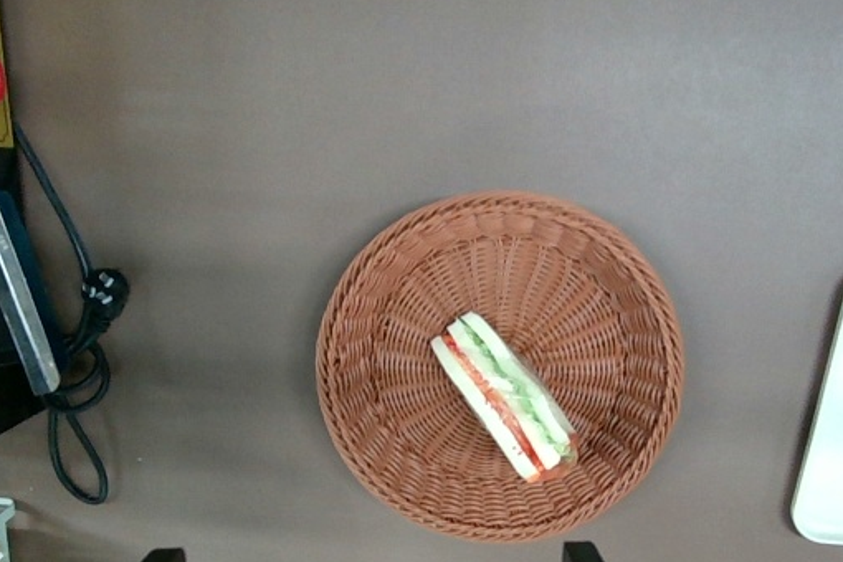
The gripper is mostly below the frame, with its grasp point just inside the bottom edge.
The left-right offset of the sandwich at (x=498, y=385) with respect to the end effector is 4.5 centimeters to the right.
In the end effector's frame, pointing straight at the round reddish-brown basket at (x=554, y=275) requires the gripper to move up.
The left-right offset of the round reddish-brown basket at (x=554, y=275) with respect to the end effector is 9.5 centimeters to the right.
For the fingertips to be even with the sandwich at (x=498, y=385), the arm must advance 32.0 centimeters.
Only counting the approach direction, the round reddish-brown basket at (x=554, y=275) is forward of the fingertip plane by 38.0 centimeters.
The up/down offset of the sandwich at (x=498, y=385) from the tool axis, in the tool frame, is 3.5 centimeters down.
